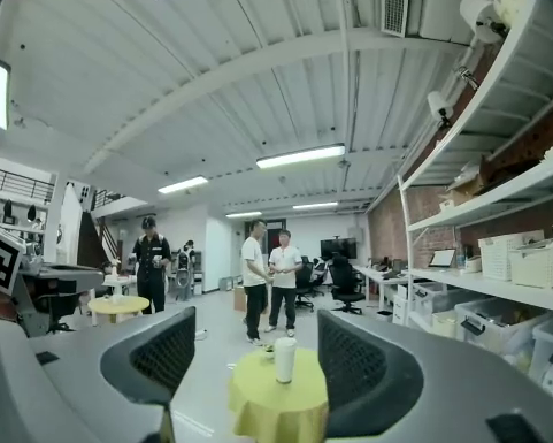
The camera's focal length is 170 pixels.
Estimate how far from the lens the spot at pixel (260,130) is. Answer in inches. 89.8 inches
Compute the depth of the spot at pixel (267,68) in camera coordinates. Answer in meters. 1.168 meters
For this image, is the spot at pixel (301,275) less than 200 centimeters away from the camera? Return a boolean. false
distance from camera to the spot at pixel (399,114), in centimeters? 187.0 centimeters
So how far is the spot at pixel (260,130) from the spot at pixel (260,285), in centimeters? 212.7 centimeters
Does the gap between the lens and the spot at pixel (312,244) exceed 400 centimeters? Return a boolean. true
